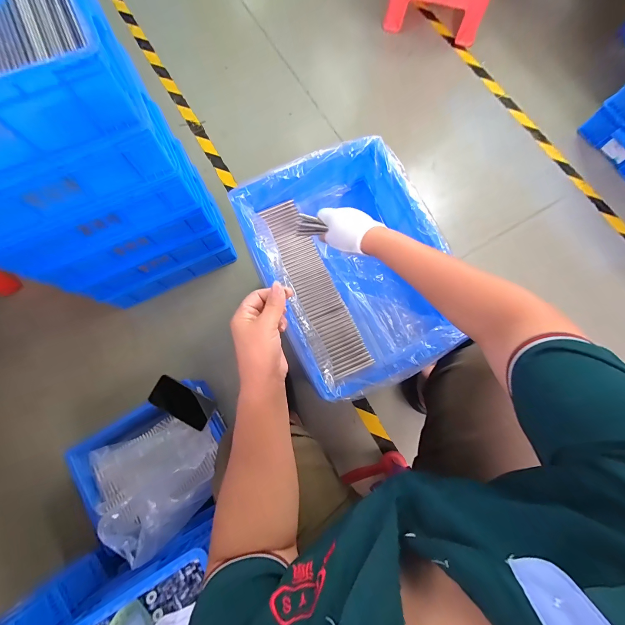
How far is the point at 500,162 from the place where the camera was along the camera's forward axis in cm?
108.4

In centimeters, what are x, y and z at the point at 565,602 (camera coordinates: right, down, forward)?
(12.0, 13.7, 13.5)

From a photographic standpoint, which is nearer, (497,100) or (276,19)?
(497,100)

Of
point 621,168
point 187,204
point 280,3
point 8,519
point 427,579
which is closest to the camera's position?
point 427,579

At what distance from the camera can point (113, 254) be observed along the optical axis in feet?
2.20

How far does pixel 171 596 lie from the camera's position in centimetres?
51.3

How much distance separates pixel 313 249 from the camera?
1.863 feet

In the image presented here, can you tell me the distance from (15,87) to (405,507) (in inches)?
24.46

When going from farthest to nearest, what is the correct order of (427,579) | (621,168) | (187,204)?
(621,168)
(187,204)
(427,579)

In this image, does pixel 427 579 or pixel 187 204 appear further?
pixel 187 204

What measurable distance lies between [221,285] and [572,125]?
1.35 m

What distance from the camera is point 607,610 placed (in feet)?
0.41

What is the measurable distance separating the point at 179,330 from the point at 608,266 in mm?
1390

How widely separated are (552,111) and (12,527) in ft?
7.32

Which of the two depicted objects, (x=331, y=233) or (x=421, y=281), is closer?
(x=421, y=281)

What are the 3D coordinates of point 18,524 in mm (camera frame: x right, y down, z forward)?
(-869, 626, 845)

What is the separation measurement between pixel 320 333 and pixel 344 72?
57.51 inches

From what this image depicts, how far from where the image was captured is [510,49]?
1.16 metres

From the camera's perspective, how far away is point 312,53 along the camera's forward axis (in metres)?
1.41

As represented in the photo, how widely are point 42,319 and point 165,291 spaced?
0.47 metres

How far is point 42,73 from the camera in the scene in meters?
0.34

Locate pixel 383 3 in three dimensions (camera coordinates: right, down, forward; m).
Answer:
(0.292, -1.276, 1.182)

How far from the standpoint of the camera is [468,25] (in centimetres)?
102.0
